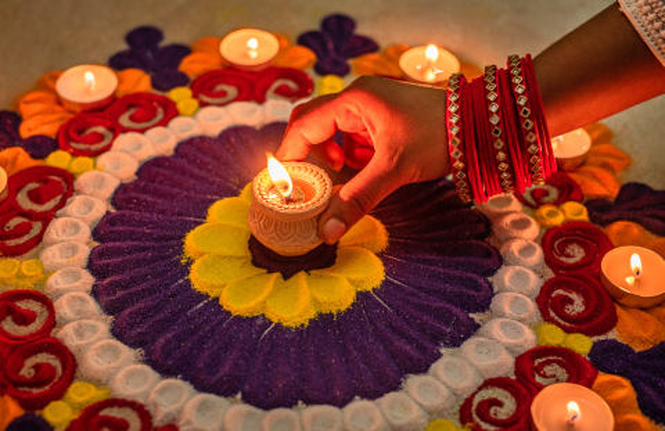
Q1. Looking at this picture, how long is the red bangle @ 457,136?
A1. 0.066 meters

